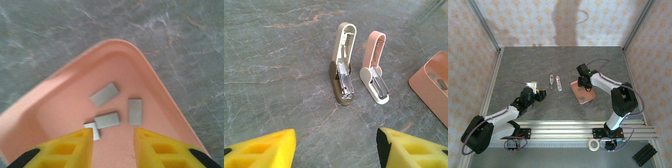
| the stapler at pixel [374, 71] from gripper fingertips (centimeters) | 15.9 |
